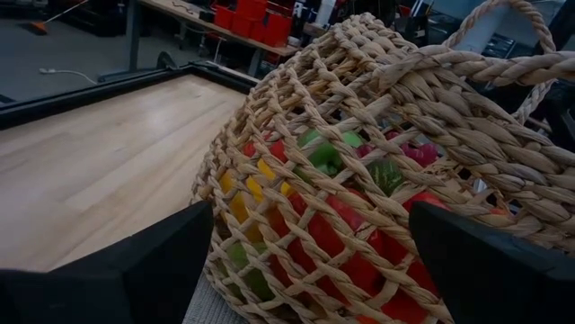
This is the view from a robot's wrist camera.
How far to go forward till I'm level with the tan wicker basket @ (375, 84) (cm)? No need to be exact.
5 centimetres ahead.
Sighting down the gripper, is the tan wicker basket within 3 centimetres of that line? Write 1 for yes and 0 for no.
0
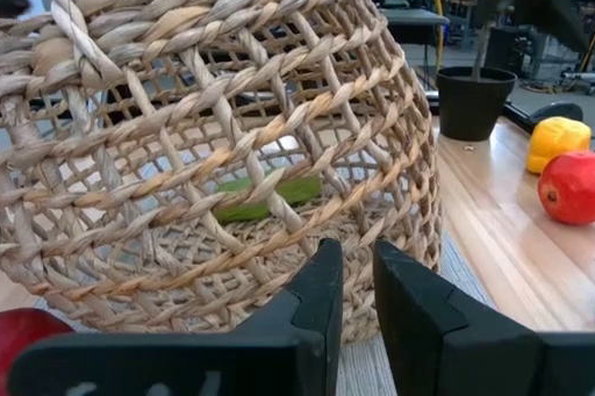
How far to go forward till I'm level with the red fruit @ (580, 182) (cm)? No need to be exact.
25 centimetres ahead.
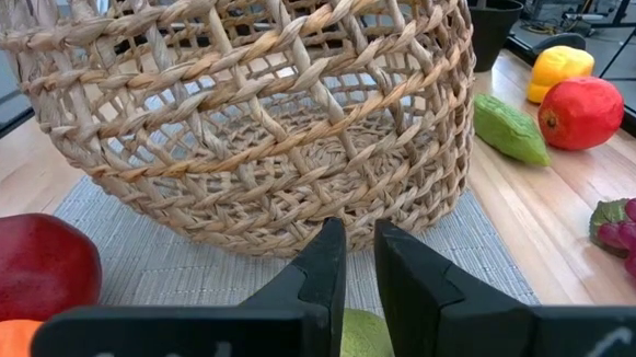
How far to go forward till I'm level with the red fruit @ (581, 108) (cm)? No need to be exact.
26 centimetres ahead.
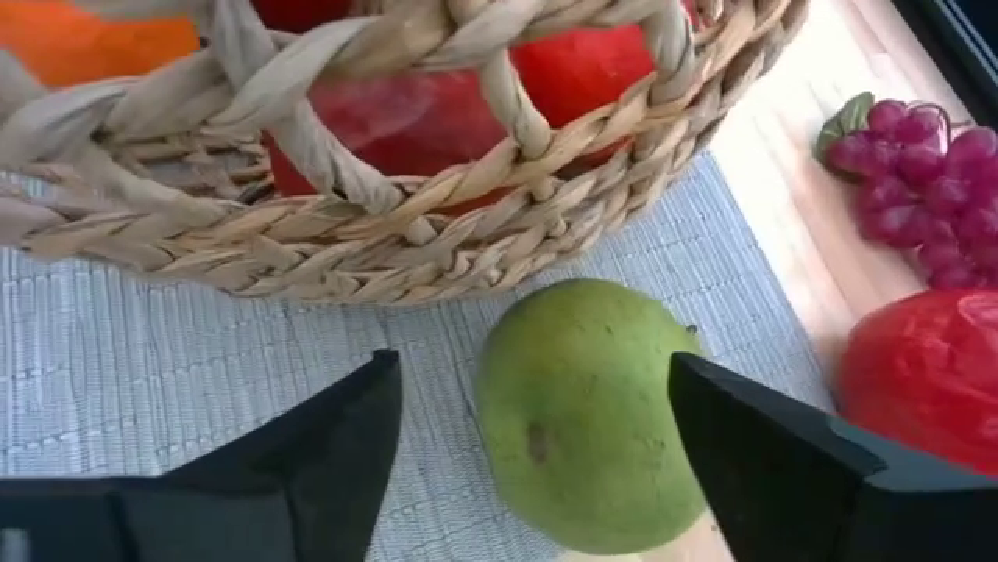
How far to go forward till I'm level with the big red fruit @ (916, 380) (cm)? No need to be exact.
6 centimetres ahead.
